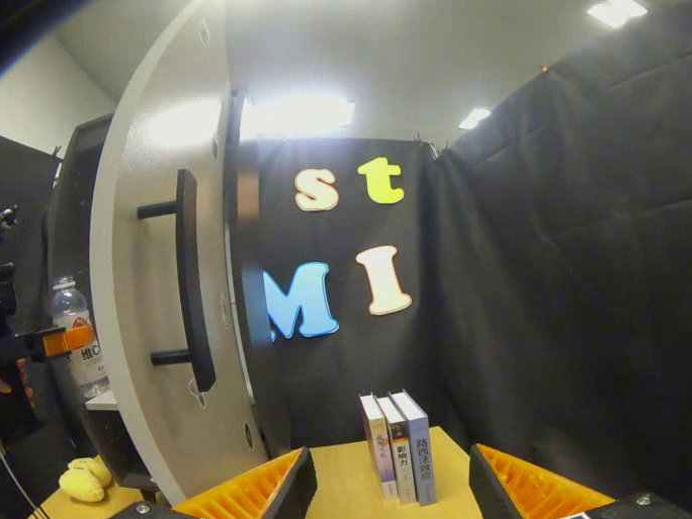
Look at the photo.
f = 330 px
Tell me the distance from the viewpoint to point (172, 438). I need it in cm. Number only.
13.7

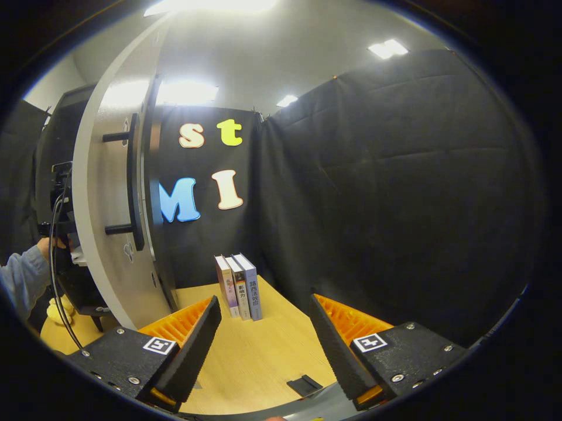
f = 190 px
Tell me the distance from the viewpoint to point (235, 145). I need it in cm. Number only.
121.3

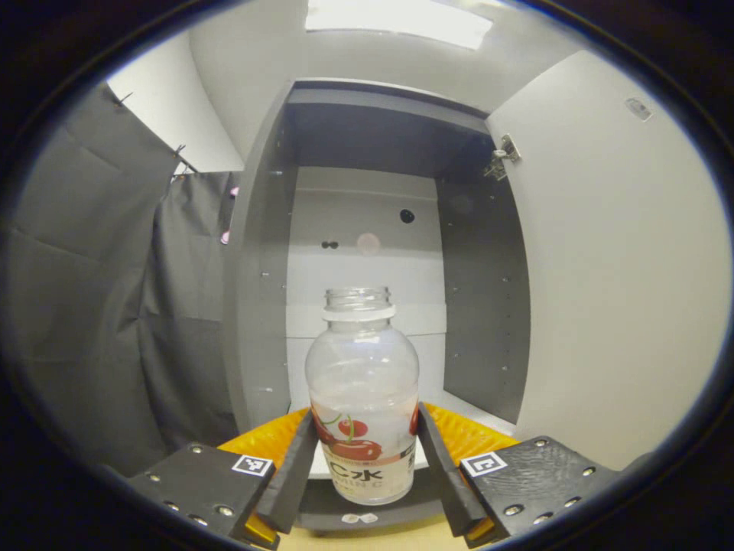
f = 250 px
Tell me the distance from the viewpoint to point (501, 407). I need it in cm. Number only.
27.7

